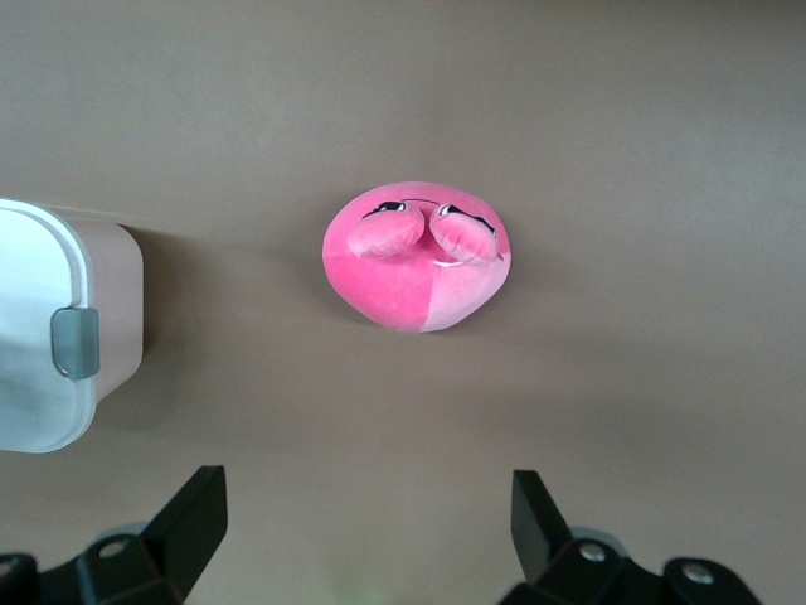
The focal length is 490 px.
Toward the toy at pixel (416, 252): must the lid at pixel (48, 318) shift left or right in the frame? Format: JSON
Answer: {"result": "right"}
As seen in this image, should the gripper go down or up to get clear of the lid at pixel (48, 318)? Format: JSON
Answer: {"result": "down"}
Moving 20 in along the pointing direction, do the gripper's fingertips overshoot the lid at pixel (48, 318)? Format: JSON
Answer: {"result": true}
